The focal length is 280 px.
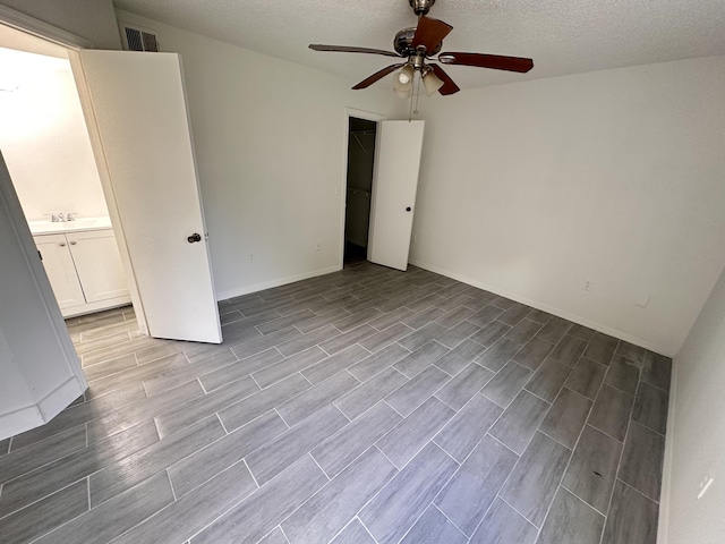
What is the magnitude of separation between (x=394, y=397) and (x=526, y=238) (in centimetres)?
261

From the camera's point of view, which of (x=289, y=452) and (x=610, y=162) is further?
(x=610, y=162)

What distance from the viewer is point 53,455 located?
1.49m

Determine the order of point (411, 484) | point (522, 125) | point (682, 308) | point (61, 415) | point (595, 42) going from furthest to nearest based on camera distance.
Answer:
point (522, 125), point (682, 308), point (595, 42), point (61, 415), point (411, 484)

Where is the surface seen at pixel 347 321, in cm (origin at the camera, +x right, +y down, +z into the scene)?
(-16, 52, 289)

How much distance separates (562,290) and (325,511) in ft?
10.7

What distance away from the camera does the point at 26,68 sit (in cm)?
229

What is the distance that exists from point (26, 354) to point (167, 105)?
1.73 metres

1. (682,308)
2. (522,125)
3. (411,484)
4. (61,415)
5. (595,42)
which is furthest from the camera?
(522,125)

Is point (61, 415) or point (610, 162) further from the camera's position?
point (610, 162)

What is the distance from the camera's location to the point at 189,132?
1.95m

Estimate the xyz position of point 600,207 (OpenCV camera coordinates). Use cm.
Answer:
(242, -65, 281)

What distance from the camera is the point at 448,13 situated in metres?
1.77

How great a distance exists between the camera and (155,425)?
1.67 metres

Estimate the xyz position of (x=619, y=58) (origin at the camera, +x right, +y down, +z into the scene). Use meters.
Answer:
(2.11, -1.75, 2.27)

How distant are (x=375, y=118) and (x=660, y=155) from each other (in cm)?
306

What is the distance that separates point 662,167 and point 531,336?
1.87m

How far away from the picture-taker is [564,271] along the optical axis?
10.4ft

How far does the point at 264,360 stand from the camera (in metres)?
2.26

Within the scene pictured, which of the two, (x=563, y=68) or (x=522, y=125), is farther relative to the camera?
(x=522, y=125)

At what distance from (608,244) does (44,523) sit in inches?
175

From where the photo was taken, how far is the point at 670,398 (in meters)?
2.12

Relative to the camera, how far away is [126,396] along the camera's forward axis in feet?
6.09
